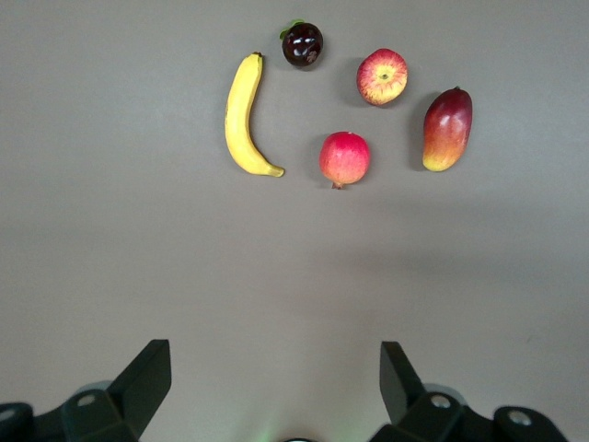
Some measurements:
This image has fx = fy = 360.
Would nudging the banana at column 244, row 151 rightward in the camera's view give it more room from the apple at column 381, row 77?
no
If a tool sweeps the banana at column 244, row 151 leftward in the camera image, does the banana at column 244, row 151 get closer to the apple at column 381, row 77?
no
